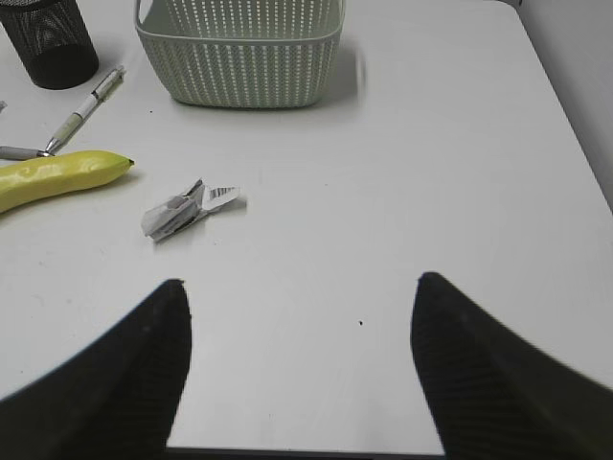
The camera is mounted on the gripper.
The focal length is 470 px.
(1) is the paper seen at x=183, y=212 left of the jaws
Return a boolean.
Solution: true
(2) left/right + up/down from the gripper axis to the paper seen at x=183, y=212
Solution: left 3.8 inches, then down 3.6 inches
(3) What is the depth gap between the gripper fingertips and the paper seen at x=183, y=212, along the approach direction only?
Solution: 10.4 inches
